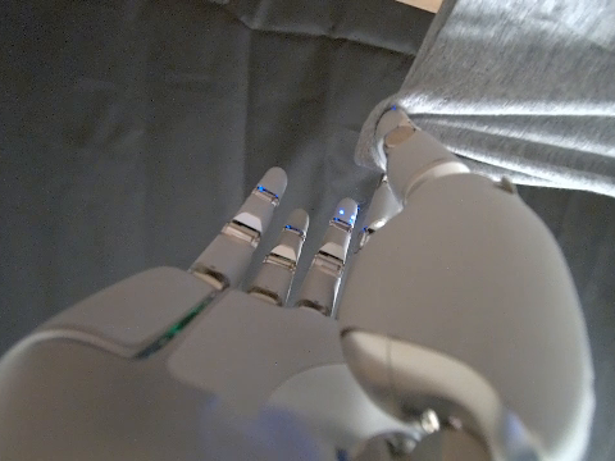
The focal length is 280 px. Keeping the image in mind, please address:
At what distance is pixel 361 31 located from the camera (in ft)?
1.068

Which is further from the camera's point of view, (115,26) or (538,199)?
(538,199)

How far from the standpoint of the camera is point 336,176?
0.353 m

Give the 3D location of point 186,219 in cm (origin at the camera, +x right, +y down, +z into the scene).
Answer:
(-14.2, -1.1, 35.5)

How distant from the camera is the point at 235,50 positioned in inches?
12.61

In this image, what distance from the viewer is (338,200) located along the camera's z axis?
1.177 ft

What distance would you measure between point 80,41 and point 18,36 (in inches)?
2.06

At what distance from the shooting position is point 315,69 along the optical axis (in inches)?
12.97

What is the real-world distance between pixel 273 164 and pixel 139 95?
0.152 m

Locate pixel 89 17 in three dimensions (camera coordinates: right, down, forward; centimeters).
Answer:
(-21.2, -19.4, 30.7)

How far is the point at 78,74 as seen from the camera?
1.042 ft

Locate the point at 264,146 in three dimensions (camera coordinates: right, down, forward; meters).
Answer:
(-0.048, -0.091, 0.341)

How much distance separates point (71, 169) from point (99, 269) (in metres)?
0.108

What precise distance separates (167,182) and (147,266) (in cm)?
10.0

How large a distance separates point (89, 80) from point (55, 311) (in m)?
0.255

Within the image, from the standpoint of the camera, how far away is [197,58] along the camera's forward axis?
12.58 inches

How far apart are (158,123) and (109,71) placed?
0.201 ft

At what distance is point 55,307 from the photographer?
1.226 feet

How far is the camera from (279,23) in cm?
31.9
